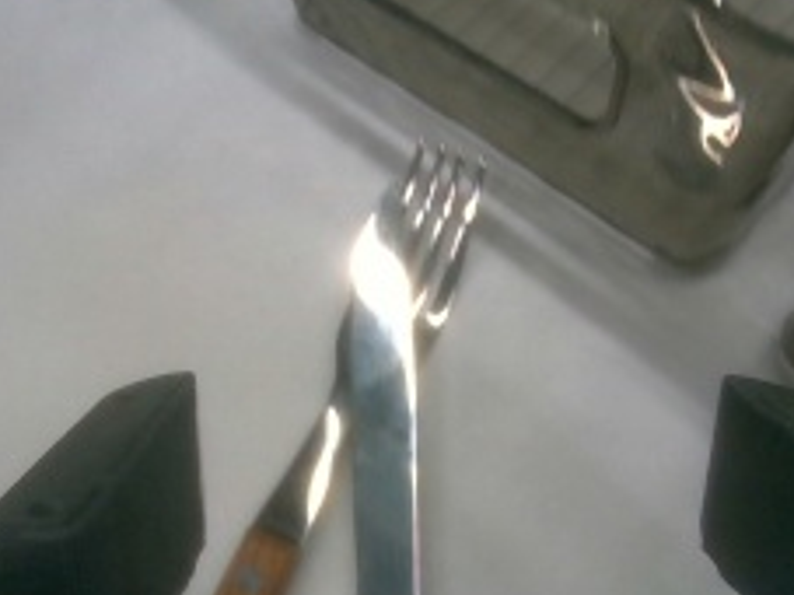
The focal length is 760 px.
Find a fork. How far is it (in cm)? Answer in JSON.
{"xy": [428, 201], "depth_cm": 20.8}
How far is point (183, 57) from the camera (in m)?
0.238
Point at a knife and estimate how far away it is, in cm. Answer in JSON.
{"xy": [383, 348], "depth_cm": 19.3}
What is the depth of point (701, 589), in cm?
16.4
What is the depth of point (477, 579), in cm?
17.0
